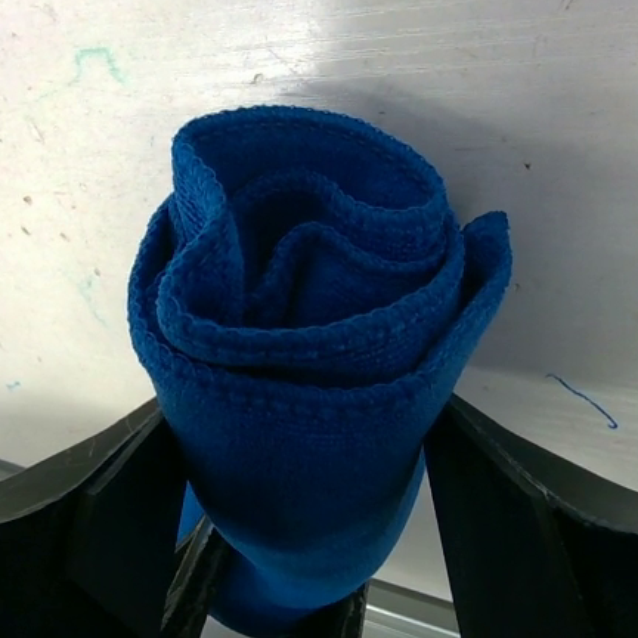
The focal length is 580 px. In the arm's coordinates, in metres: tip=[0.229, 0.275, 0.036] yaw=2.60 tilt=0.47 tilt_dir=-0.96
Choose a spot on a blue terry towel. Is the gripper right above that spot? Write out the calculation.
Blue terry towel: at (312, 297)
Where the gripper would land: (307, 398)
Offset right in the picture ~ 0.011 m
Offset up in the picture ~ 0.048 m
Picture right, in the arm's axes = (cos(yaw), sin(yaw)) = (cos(2.60), sin(2.60)) = (-0.857, 0.516)
Picture up, in the arm's axes = (-sin(yaw), cos(yaw)) = (-0.516, -0.857)
Move = offset right * picture right + offset up * picture up = 0.011 * (-0.857, 0.516) + 0.048 * (-0.516, -0.857) = (-0.034, -0.035) m
Target = tip + move = (0.229, 0.275) + (-0.034, -0.035) = (0.195, 0.240) m
Distance to move = sqrt((-0.034)**2 + (-0.035)**2) = 0.049 m
Lined up (within 0.02 m)? 0.049 >= 0.02, so no
